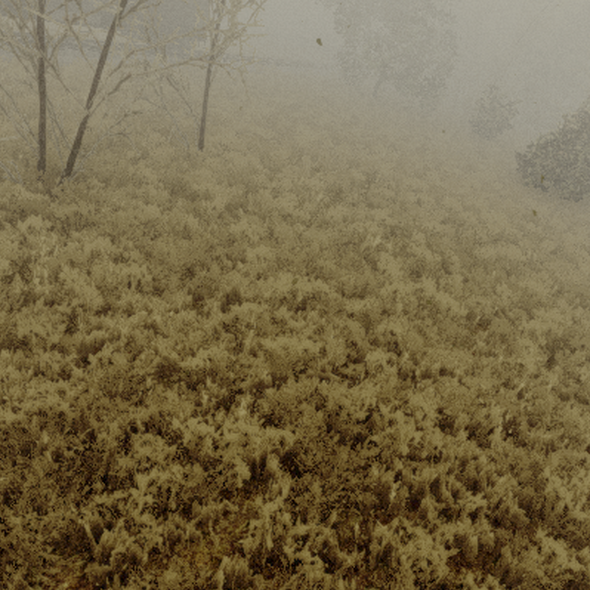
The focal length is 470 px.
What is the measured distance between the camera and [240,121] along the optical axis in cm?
1862

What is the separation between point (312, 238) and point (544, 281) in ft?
18.5

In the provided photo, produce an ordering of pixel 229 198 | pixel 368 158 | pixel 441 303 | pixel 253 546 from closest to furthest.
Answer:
pixel 253 546
pixel 441 303
pixel 229 198
pixel 368 158

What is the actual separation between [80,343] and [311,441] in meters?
3.10

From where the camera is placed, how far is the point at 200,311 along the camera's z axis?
7.57 m

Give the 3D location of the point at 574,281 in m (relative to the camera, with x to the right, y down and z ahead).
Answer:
(6.73, -0.32, 10.55)

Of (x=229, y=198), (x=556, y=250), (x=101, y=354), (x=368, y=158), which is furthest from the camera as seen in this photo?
(x=368, y=158)

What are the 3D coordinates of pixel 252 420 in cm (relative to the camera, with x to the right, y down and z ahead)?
(-41, 130, 534)

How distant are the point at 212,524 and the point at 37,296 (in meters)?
4.18

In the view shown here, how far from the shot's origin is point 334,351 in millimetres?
6681

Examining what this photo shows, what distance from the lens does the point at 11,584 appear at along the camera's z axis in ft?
13.3

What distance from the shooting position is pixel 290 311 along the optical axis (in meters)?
8.08

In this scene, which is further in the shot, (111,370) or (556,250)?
(556,250)

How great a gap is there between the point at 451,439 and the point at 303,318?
297 centimetres

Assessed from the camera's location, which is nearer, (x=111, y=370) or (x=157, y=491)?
(x=157, y=491)

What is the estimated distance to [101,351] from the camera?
21.8 ft

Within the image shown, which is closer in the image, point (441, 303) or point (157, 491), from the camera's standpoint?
point (157, 491)

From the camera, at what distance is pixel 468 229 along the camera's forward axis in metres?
12.7

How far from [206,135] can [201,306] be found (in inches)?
334

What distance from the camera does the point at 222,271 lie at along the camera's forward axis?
8389 millimetres

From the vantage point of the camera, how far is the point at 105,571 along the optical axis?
14.0ft

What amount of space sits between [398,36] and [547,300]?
25578mm
